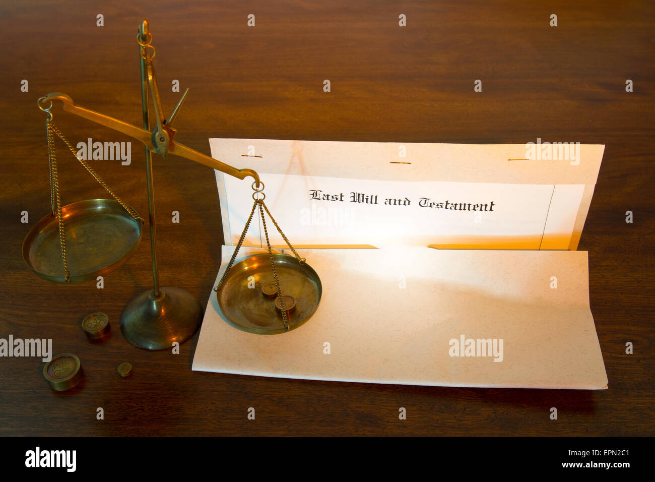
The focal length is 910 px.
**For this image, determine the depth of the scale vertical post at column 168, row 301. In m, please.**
The z-distance from the camera to the scale vertical post at column 168, row 301 is 0.523 meters.

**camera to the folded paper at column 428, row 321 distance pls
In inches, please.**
From the lens, the folded paper at column 428, row 321 is about 20.8 inches away.

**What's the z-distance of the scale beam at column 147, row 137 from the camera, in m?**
The z-distance from the camera to the scale beam at column 147, row 137 is 0.457 meters.

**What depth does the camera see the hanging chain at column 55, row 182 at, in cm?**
From the lens, the hanging chain at column 55, row 182 is about 48.0 centimeters away.

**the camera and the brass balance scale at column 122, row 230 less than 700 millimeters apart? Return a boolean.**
true

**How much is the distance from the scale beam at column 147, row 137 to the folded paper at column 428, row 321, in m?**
The actual distance between the scale beam at column 147, row 137 and the folded paper at column 428, row 321 is close to 0.193 meters.

